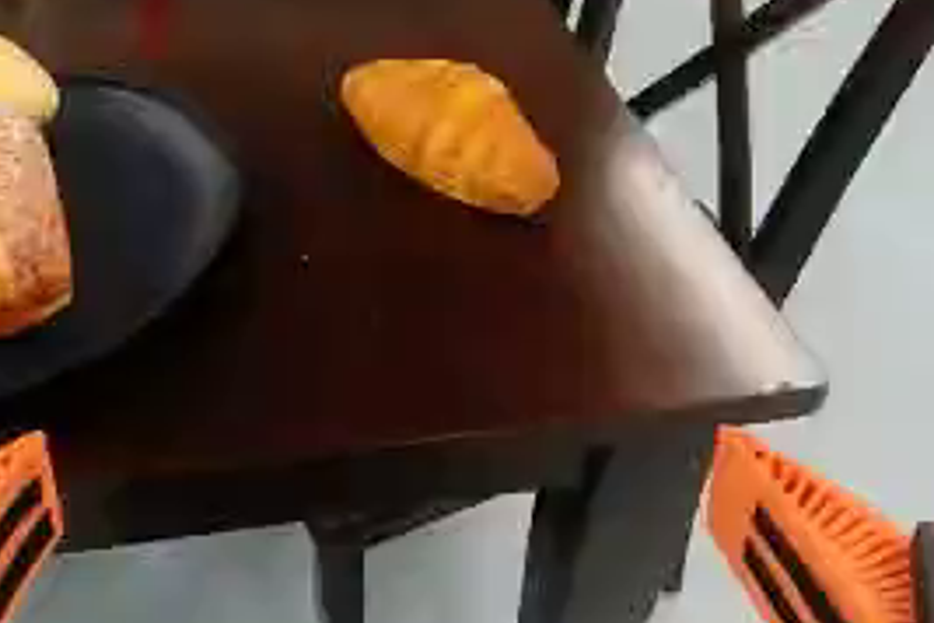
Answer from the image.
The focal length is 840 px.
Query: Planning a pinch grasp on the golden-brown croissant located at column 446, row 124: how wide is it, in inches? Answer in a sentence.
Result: The golden-brown croissant located at column 446, row 124 has a width of 2.4 in.
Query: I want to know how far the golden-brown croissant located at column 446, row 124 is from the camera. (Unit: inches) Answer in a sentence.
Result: In camera coordinates, the golden-brown croissant located at column 446, row 124 has a depth of 15.7 in.
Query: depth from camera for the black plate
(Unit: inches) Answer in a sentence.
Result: From where the picture was taken, the black plate is about 16.4 in away.
